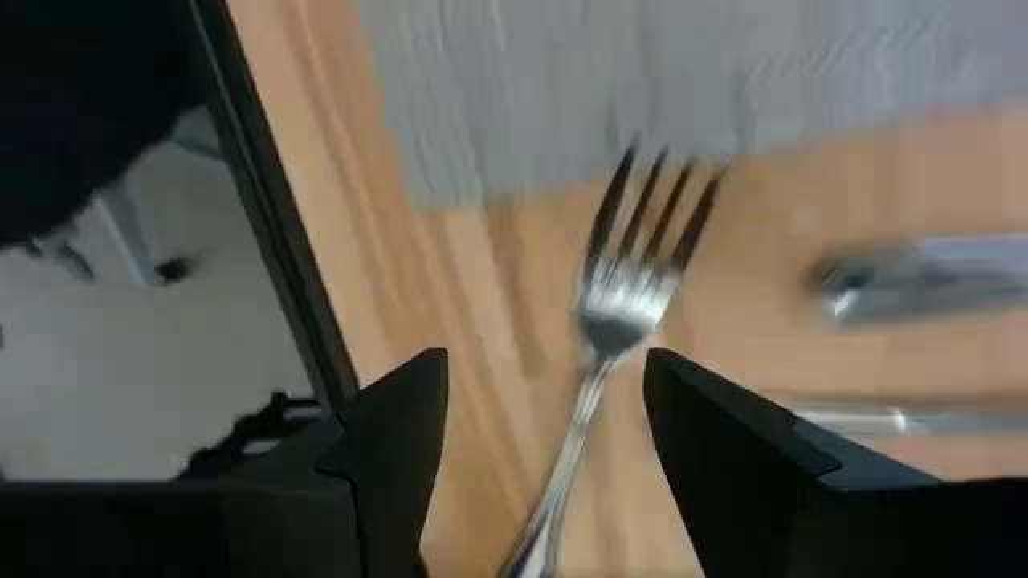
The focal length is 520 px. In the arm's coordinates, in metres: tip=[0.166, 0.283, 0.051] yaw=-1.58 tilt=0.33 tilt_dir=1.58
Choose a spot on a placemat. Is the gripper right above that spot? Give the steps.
Placemat: pixel (643, 81)
Spot straight below the gripper: (609, 284)
Gap right in the picture ≈ 0.004 m
Gap up in the picture ≈ 0.059 m
Picture right, in the arm's axes = (cos(yaw), sin(yaw)) = (cos(-1.58), sin(-1.58)) = (-0.009, -1.000)
Picture up, in the arm's axes = (-sin(yaw), cos(yaw)) = (1.000, -0.009)
Move = gap right * picture right + gap up * picture up = 0.004 * (-0.009, -1.000) + 0.059 * (1.000, -0.009) = (0.059, -0.005) m
New position = tip + move = (0.166, 0.283) + (0.059, -0.005) = (0.225, 0.278) m
Distance to move = sqrt(0.059^2 + (-0.005)^2) = 0.059 m
Lined up (within 0.02 m)? 0.059 >= 0.02, so no
